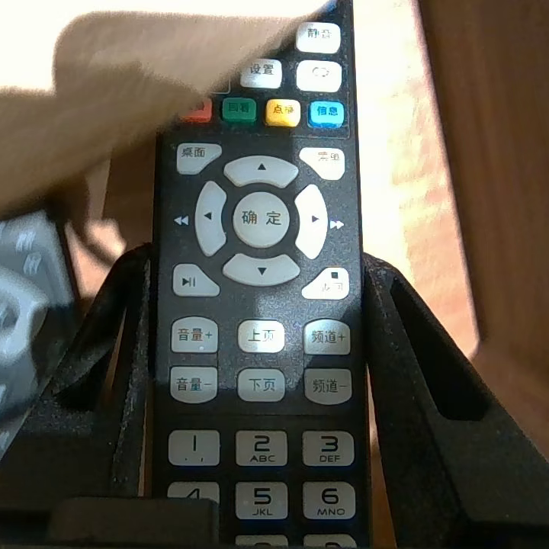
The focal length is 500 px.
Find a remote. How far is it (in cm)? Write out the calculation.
Pixel: (258, 359)
Opposite edges: (152, 277), (361, 273)
Size in the image = √((361 - 152)² + (277 - 273)²) = 209 px
True size ≈ 4.0 cm
Depth = focal length · true size / size in the image = 500 · 4.0 / 209 = 9.6 cm
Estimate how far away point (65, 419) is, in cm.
6.7
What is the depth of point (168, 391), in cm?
9.2
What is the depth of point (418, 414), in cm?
6.9
